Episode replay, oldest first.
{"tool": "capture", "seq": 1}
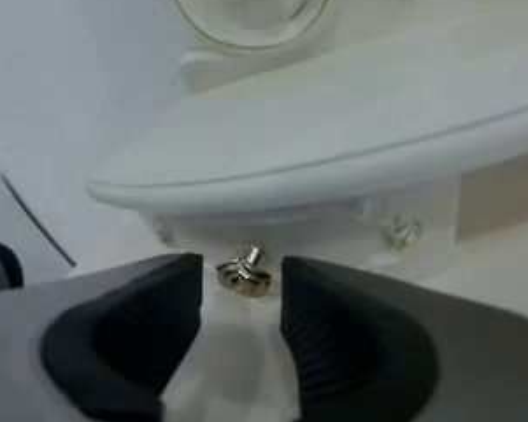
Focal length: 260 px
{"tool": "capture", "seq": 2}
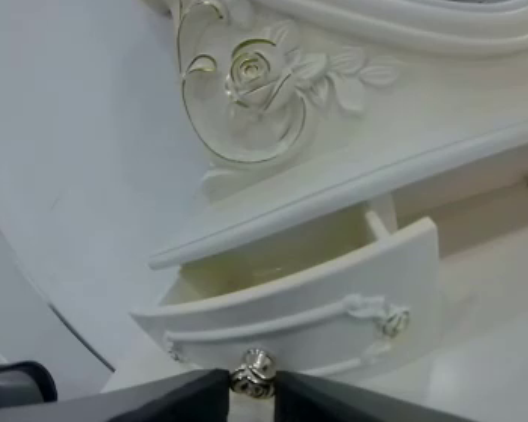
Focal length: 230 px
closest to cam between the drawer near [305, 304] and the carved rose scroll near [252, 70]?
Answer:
the drawer
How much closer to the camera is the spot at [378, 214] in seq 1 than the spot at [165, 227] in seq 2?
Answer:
9.6 inches
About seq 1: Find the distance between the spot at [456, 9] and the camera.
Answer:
4.5 inches
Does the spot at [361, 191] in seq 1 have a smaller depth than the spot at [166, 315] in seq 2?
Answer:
yes
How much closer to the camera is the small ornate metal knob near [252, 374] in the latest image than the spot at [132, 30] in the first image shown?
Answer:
4.6 inches
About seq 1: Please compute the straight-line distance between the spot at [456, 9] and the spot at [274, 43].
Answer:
4.9 inches
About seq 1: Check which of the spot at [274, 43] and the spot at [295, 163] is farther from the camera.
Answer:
the spot at [274, 43]
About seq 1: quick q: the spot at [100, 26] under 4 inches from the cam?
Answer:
no
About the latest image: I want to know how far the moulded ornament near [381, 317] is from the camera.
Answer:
3.5 inches
